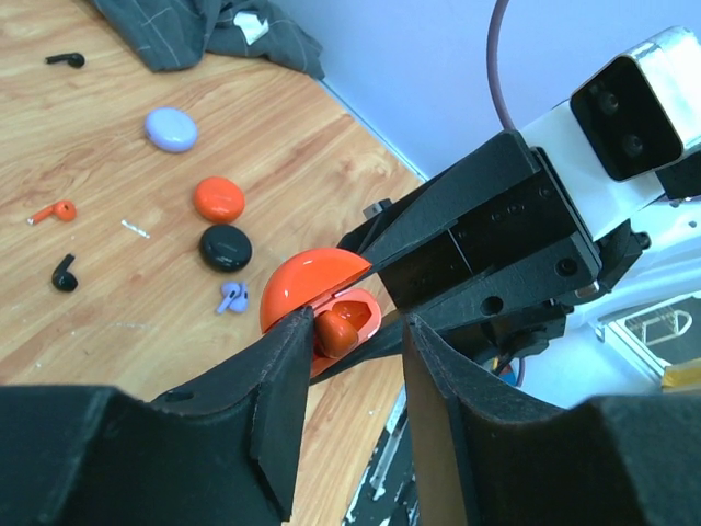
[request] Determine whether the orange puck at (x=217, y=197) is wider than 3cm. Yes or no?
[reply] yes
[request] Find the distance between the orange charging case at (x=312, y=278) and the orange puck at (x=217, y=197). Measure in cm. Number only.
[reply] 30.4
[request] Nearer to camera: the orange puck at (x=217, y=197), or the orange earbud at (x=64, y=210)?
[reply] orange earbud
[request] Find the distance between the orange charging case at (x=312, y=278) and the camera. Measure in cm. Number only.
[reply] 14.5
